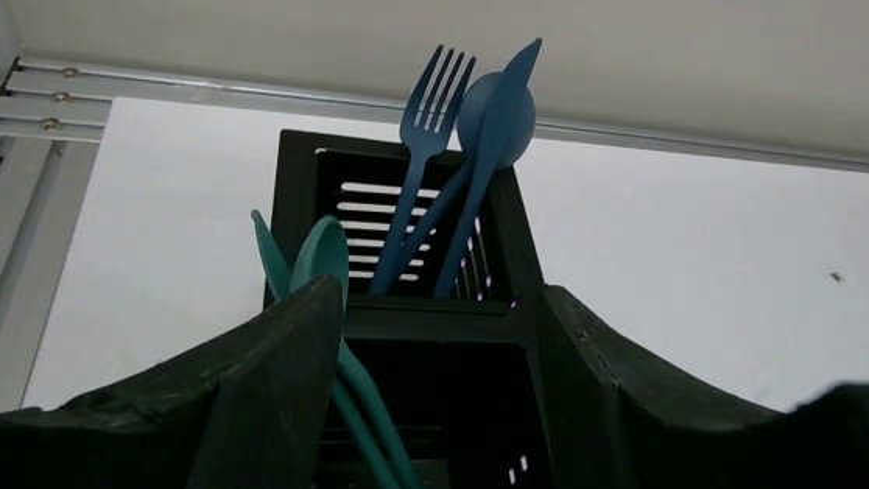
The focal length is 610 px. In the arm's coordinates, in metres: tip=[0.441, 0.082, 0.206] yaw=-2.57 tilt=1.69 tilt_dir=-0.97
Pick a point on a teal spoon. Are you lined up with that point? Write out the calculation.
Teal spoon: at (321, 259)
Where the gripper would land, going straight down: (380, 451)
Error right in the picture: about -0.030 m
Error up in the picture: about 0.024 m
Picture right, in the arm's axes = (cos(yaw), sin(yaw)) = (cos(-2.57), sin(-2.57)) = (-0.841, -0.541)
Picture up, in the arm's axes = (-sin(yaw), cos(yaw)) = (0.541, -0.841)
Move = error right * picture right + error up * picture up = -0.030 * (-0.841, -0.541) + 0.024 * (0.541, -0.841) = (0.038, -0.004) m
Goal = tip + move = (0.441, 0.082) + (0.038, -0.004) = (0.479, 0.078) m
Distance to move = sqrt(0.038^2 + (-0.004)^2) = 0.038 m
Lined up (within 0.02 m)? 0.038 >= 0.02, so no
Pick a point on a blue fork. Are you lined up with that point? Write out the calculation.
Blue fork: at (430, 100)
Where the gripper would land, going straight down: (380, 451)
Error right in the picture: about -0.001 m
Error up in the picture: about 0.131 m
Picture right, in the arm's axes = (cos(yaw), sin(yaw)) = (cos(-2.57), sin(-2.57)) = (-0.841, -0.541)
Picture up, in the arm's axes = (-sin(yaw), cos(yaw)) = (0.541, -0.841)
Move = error right * picture right + error up * picture up = -0.001 * (-0.841, -0.541) + 0.131 * (0.541, -0.841) = (0.072, -0.110) m
Goal = tip + move = (0.441, 0.082) + (0.072, -0.110) = (0.513, -0.028) m
Distance to move = sqrt(0.072^2 + (-0.110)^2) = 0.131 m
Lined up (within 0.02 m)? 0.131 >= 0.02, so no
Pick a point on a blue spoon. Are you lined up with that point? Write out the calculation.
Blue spoon: at (474, 108)
Where the gripper would land, going straight down: (380, 451)
Error right in the picture: about 0.018 m
Error up in the picture: about 0.130 m
Picture right, in the arm's axes = (cos(yaw), sin(yaw)) = (cos(-2.57), sin(-2.57)) = (-0.841, -0.541)
Picture up, in the arm's axes = (-sin(yaw), cos(yaw)) = (0.541, -0.841)
Move = error right * picture right + error up * picture up = 0.018 * (-0.841, -0.541) + 0.130 * (0.541, -0.841) = (0.055, -0.119) m
Goal = tip + move = (0.441, 0.082) + (0.055, -0.119) = (0.496, -0.037) m
Distance to move = sqrt(0.055^2 + (-0.119)^2) = 0.131 m
Lined up (within 0.02 m)? 0.131 >= 0.02, so no
